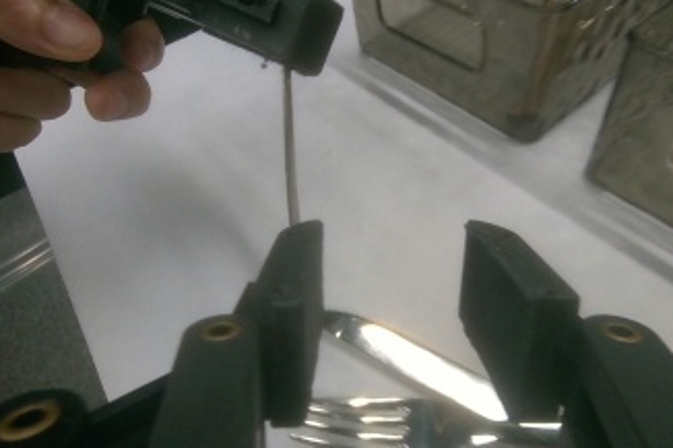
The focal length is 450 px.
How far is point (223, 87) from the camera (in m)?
0.318
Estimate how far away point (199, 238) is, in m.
0.237
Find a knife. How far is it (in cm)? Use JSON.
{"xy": [455, 382], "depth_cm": 17.2}
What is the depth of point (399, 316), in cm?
19.5
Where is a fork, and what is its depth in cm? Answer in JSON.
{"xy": [409, 434], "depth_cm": 16.3}
